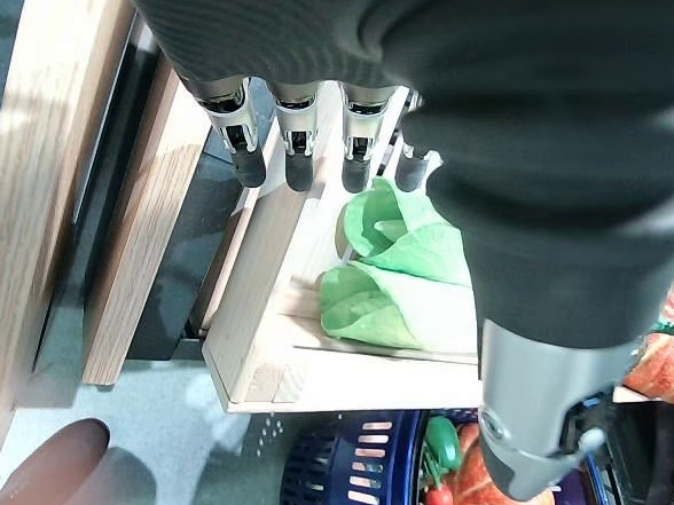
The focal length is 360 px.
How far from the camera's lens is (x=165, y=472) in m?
0.558

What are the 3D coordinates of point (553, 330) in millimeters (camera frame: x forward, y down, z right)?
(73, 16, 44)

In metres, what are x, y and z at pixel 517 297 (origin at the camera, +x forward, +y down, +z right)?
(0.073, 0.009, 0.037)

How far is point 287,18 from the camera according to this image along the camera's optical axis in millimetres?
68

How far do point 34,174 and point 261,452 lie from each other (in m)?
0.638

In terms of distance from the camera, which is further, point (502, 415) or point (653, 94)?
point (502, 415)

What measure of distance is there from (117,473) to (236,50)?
0.652 metres

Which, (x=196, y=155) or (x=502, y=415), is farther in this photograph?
(x=196, y=155)

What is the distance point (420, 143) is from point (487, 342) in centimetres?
4.9

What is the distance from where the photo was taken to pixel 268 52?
0.260 feet

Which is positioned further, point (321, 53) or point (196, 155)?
point (196, 155)

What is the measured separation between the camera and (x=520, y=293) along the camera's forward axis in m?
0.072

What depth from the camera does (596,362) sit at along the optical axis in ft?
0.241

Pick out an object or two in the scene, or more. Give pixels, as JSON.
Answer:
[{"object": "cabbages", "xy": [404, 267]}]

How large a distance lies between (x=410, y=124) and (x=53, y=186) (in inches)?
5.49

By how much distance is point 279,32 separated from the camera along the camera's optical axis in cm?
7.2

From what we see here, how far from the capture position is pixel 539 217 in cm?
6.0

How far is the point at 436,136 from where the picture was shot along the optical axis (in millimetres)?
66
